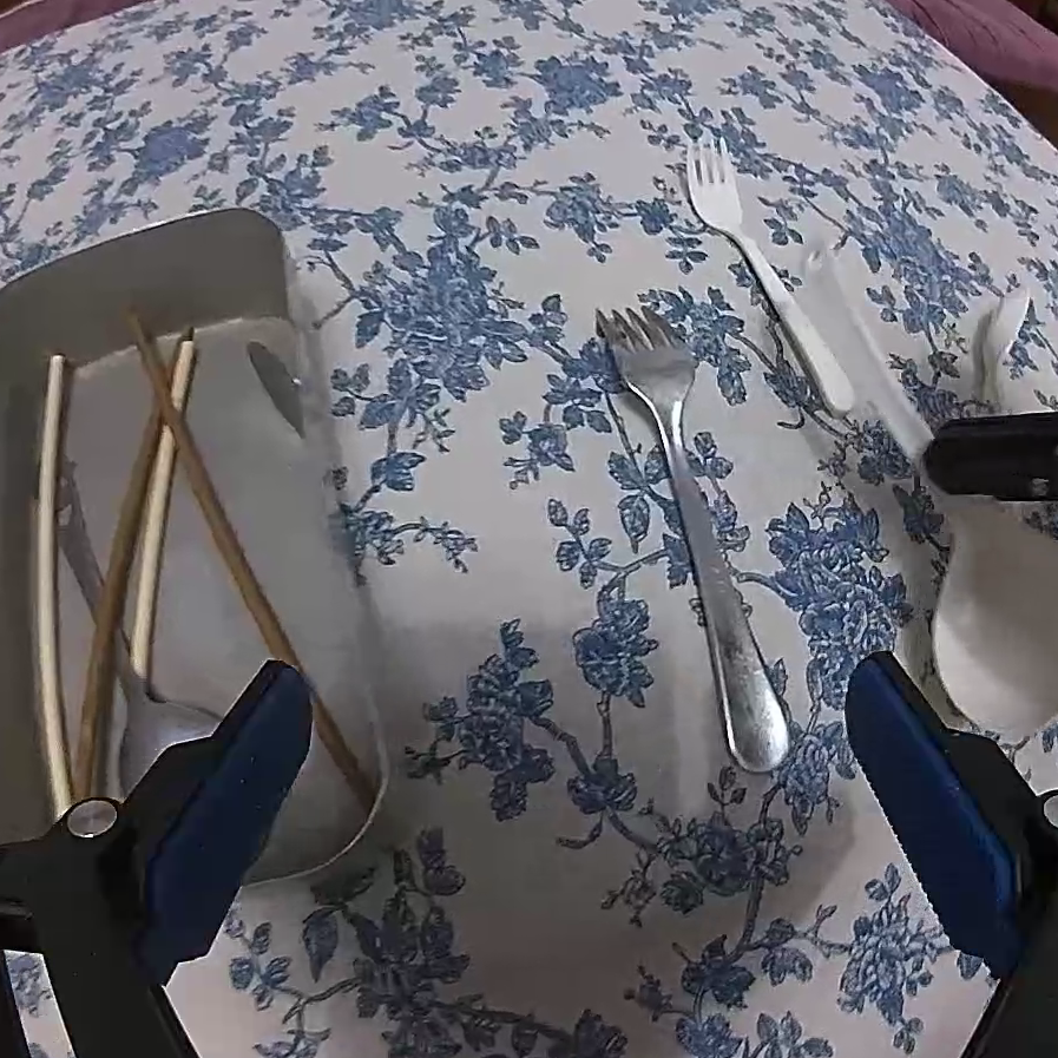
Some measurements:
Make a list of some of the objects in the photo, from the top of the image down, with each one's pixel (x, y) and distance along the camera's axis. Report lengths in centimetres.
white plastic fork: [713, 191], 32.6 cm
white plastic spoon: [1004, 323], 30.1 cm
silver metal fork: [652, 360], 26.7 cm
wooden chopstick: [158, 495], 21.4 cm
wooden chopstick: [277, 644], 19.8 cm
silver metal spoon: [153, 724], 17.8 cm
wooden chopstick: [52, 727], 17.0 cm
wooden chopstick: [89, 771], 16.7 cm

